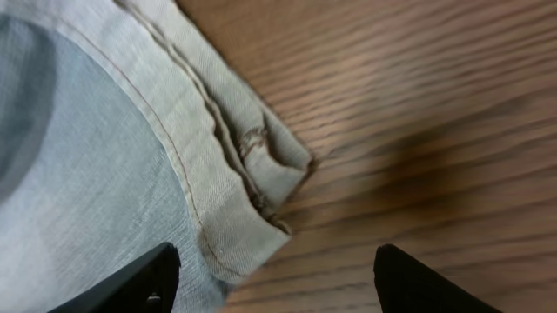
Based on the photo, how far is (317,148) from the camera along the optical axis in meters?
0.130

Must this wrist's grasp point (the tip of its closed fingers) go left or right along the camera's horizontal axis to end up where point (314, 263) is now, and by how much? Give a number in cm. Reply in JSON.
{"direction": "right", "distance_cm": 1.9}

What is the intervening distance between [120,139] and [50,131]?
6.2 centimetres

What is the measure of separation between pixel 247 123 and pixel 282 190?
37 mm

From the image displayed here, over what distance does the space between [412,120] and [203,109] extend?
97 millimetres

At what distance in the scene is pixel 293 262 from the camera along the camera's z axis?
0.138 meters

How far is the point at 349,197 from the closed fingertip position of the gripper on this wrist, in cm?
4.9

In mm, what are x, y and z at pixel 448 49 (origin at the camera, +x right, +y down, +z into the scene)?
(68, -41, 110)

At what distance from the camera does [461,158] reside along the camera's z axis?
11.1cm

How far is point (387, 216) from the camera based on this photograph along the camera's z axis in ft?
0.399

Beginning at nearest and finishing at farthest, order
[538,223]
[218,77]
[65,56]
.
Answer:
[538,223], [218,77], [65,56]

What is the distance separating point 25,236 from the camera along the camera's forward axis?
20.2 centimetres

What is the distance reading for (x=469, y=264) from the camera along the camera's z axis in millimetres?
113

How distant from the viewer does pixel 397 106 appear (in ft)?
0.385

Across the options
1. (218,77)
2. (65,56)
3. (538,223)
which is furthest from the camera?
(65,56)

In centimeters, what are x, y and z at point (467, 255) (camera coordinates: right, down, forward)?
(7.7, 4.0, 11.3)

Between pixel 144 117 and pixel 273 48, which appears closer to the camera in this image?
pixel 273 48

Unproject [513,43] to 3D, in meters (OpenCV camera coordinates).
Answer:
(0.087, -0.041, 0.103)

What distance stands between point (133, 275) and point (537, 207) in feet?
0.449

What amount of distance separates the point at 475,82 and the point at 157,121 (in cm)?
14.9

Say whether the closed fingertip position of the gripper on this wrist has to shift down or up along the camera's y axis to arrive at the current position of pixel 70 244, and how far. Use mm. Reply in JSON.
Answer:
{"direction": "down", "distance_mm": 25}

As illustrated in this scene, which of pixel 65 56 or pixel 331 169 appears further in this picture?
pixel 65 56

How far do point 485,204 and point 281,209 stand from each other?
8.4 cm

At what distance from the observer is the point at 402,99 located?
4.59 inches

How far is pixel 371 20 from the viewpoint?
0.388 feet

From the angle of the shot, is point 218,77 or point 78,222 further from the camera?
point 78,222

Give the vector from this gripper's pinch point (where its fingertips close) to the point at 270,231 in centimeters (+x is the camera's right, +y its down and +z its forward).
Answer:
(-0.2, 0.0, 3.5)
